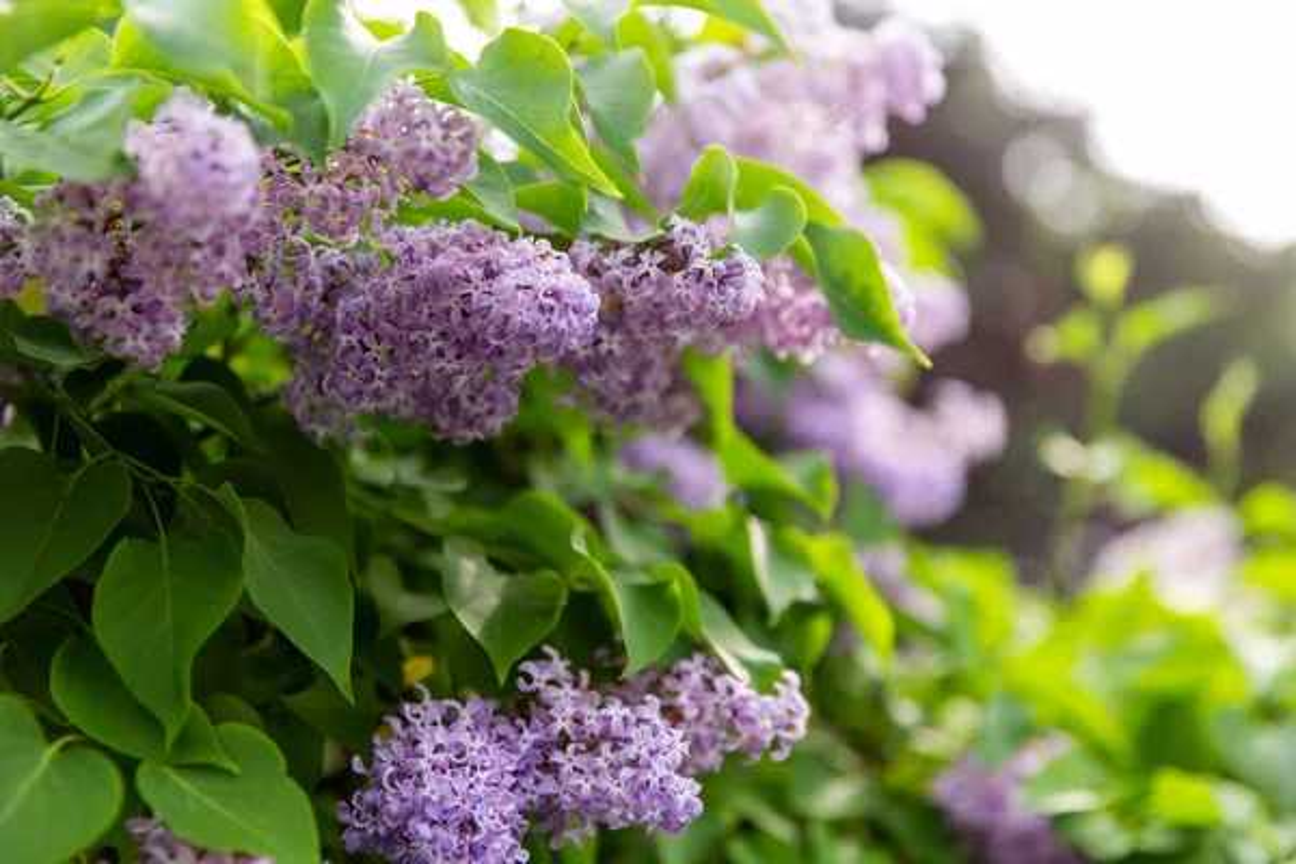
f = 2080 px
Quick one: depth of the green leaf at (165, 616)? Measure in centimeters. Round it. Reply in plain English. That's 72cm.
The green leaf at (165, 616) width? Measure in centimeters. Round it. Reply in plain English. Just about 6cm.
